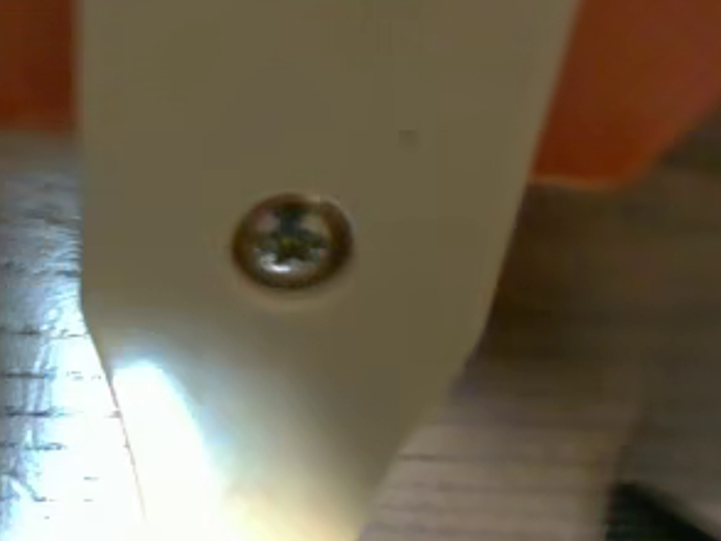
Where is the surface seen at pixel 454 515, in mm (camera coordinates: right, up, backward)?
(11, -31, -103)

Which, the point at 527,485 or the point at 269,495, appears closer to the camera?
the point at 269,495

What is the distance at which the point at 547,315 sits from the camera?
0.295 feet

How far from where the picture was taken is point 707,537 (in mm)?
81

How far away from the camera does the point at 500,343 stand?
0.091 metres

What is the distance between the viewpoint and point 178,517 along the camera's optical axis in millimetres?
74

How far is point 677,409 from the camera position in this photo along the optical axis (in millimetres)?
98

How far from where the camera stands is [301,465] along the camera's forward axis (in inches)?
2.84

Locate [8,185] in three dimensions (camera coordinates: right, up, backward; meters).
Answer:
(-0.034, 0.008, -0.075)

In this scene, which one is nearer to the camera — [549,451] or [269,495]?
[269,495]

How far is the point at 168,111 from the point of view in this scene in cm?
5.6

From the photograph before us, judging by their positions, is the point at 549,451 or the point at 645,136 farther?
the point at 549,451

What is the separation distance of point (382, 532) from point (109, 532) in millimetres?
34

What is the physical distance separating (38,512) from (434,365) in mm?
57

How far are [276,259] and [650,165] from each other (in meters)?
0.042

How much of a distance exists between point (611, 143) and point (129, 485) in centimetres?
6.6

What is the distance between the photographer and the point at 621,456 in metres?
0.101

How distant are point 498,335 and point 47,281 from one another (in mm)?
49

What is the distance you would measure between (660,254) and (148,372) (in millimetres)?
55

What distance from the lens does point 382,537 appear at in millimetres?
103

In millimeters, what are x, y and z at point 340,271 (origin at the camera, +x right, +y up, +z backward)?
(-2, 0, -64)
